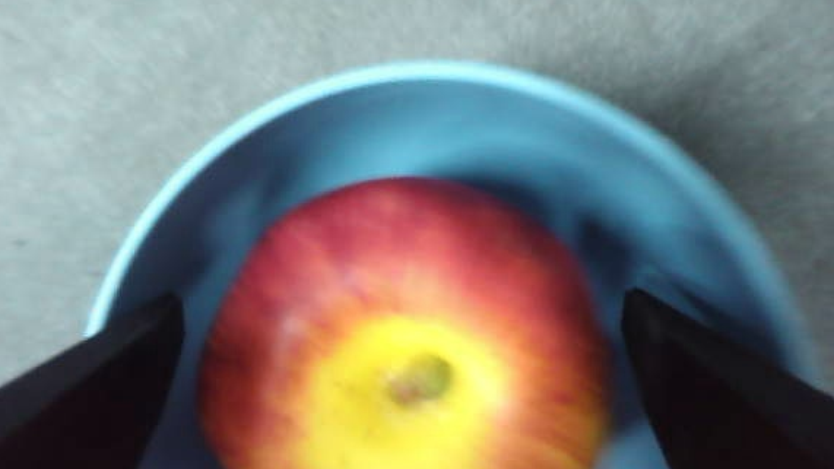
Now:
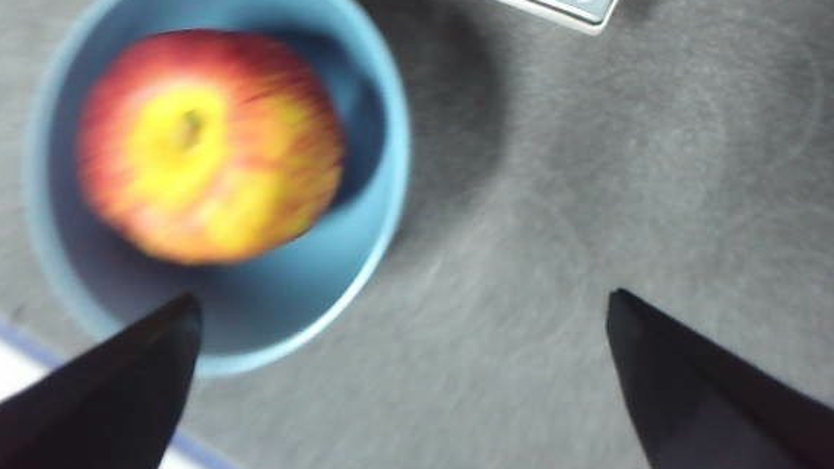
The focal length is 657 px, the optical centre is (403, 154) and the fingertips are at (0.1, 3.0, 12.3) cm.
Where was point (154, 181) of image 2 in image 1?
[336, 453]
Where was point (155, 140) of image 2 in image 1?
[366, 379]
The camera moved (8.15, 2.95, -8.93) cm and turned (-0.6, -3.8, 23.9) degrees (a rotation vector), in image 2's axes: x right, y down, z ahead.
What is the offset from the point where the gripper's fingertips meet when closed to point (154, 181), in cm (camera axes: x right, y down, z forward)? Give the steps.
Match in image 1: (336, 453)
Lens distortion: small
Corrected for the turn = (336, 453) rotated by (0.6, 3.8, -23.9) degrees = (504, 438)
Parallax in x = 504 − 154 = 350 px
Pixels from centre = 504 − 403 = 101 px
Depth = (focal length × move right − pixels from centre × move ahead) ÷ parallax = (657 × 8.15 − 101 × (-8.93)) ÷ 350 = (5354.55 − (-901.93)) ÷ 350 = 6256.48 ÷ 350 = 17.9 cm
Right of the camera = (x − centre x) × depth ÷ focal length = (154 − 403) × 17.9 ÷ 657 = -6.8 cm
Down from the camera = (y − centre y) × depth ÷ focal length = (181 − 154) × 17.9 ÷ 657 = 0.7 cm
From the fingertips = (right, down, depth) − fingertips = (-6.8, 0.7, 17.9) − (0.1, 3.0, 12.3) = (-6.9, -2.3, 5.6) cm
If I closed now, would that point be between the fingertips? no
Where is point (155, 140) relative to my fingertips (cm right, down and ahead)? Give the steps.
Match in image 1: (366, 379)
Lens distortion: small
Corrected for the turn = (366, 379) rotated by (0.6, 3.8, -23.9) degrees = (501, 359)
Parallax in x = 501 − 155 = 346 px
Pixels from centre = 501 − 403 = 98 px
Depth = (focal length × move right − pixels from centre × move ahead) ÷ parallax = (657 × 8.15 − 98 × (-8.93)) ÷ 346 = (5354.55 − (-875.14)) ÷ 346 = 6229.69 ÷ 346 = 18.0 cm
Right of the camera = (x − centre x) × depth ÷ focal length = (155 − 403) × 18.0 ÷ 657 = -6.8 cm
Down from the camera = (y − centre y) × depth ÷ focal length = (140 − 154) × 18.0 ÷ 657 = -0.4 cm
From the fingertips = (right, down, depth) − fingertips = (-6.8, -0.4, 18.0) − (0.1, 3.0, 12.3) = (-6.9, -3.4, 5.7) cm
If I closed now, would that point be between the fingertips? no
